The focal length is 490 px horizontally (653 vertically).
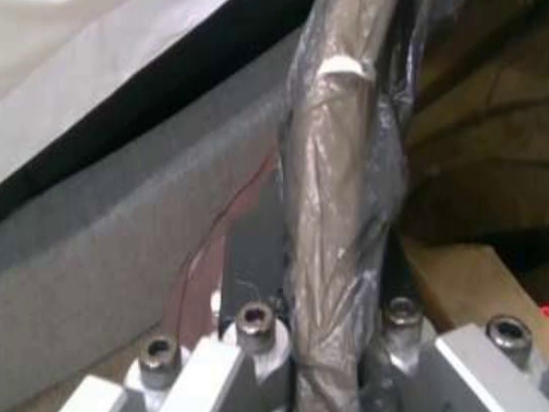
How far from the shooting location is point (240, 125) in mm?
458

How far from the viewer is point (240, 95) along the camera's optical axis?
0.463 m

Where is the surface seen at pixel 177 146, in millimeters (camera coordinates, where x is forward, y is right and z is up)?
(441, -88, 40)

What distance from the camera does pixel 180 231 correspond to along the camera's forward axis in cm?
47.7

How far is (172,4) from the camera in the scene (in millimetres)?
326

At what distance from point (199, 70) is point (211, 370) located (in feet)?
1.212

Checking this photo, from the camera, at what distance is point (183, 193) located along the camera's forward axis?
452mm

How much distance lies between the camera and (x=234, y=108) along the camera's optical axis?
45.8 cm

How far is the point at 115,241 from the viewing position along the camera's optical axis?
1.434ft

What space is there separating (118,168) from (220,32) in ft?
0.415

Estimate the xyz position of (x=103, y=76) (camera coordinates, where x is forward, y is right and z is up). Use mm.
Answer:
(323, -115, 65)

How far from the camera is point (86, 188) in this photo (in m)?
0.421

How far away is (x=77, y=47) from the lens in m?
0.306

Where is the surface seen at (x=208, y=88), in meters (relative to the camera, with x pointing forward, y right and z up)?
(0.456, -0.063, 0.083)

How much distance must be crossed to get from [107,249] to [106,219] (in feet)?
0.091

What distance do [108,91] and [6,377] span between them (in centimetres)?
27.4
